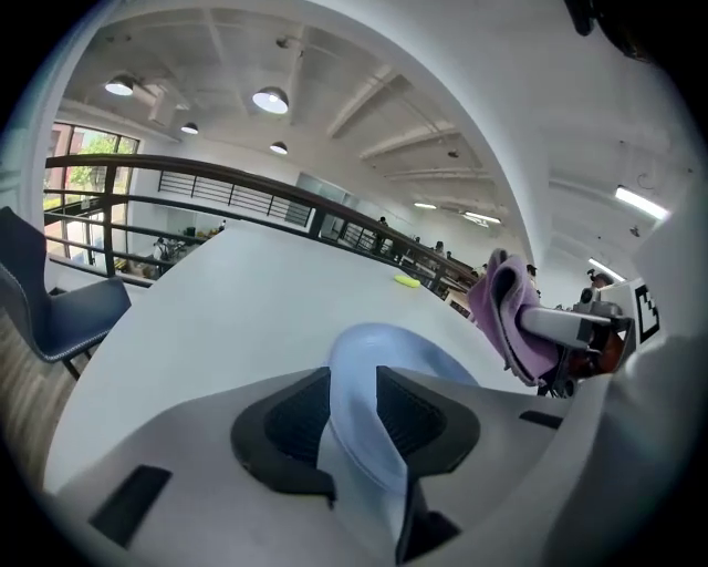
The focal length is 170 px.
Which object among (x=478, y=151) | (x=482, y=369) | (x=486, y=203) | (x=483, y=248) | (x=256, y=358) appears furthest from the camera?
(x=483, y=248)

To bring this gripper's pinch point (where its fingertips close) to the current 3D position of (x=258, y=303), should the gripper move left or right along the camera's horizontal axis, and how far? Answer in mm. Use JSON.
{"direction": "left", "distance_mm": 171}

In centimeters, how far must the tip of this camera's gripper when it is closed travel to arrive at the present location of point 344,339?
13.1

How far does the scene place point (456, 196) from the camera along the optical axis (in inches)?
201.55

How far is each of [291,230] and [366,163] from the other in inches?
275.11

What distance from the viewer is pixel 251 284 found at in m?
0.304

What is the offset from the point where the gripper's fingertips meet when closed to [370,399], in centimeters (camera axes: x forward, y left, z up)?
(6.5, -1.2, -8.0)

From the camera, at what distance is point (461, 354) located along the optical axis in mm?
381

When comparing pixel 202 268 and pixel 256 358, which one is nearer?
pixel 256 358

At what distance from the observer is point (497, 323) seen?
118 millimetres

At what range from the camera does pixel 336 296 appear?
414mm

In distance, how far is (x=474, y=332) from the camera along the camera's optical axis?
58.6 centimetres

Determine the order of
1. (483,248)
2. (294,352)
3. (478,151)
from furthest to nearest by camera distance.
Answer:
(483,248)
(478,151)
(294,352)

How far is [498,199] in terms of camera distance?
3782mm

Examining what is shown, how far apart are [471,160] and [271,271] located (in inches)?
202.05

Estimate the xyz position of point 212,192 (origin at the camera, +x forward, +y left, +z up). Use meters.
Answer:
(4.573, 5.120, 3.422)

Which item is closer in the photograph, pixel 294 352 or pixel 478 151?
pixel 294 352

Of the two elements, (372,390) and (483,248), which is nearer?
(372,390)

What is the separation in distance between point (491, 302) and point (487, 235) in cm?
696.3

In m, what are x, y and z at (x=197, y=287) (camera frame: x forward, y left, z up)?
(0.221, 0.261, -0.003)

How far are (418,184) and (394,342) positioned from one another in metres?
7.371

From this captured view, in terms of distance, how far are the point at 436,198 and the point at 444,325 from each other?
278.39 inches

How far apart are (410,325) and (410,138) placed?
5.127 metres

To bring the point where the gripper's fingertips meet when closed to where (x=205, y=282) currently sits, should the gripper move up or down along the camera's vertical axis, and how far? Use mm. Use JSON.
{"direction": "up", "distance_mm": 58}

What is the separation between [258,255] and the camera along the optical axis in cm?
43.2

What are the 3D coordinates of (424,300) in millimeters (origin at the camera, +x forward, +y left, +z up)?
(693, -308, -65)

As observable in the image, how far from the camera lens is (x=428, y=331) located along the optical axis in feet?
1.422
